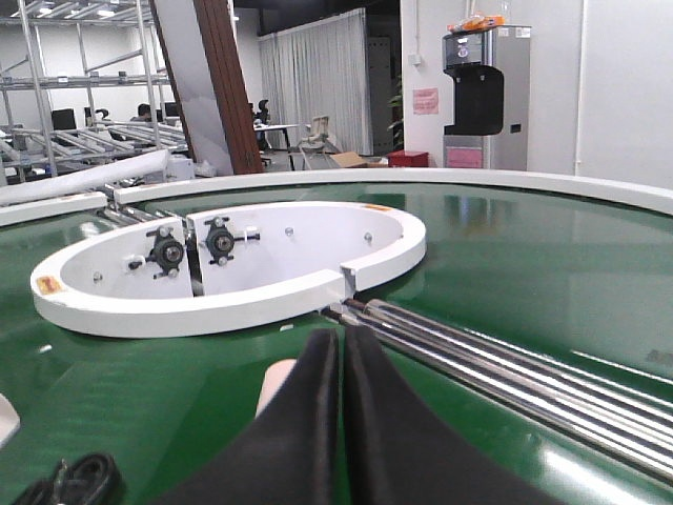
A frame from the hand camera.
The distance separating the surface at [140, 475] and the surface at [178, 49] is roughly 2057 mm.
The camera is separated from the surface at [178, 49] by 2153 mm.
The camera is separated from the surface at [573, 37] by 3168 mm.
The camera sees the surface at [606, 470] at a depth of 364 mm.
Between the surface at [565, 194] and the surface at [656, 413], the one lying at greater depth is the surface at [565, 194].
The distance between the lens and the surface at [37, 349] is 614 mm.
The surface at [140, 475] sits 396 mm from the camera.
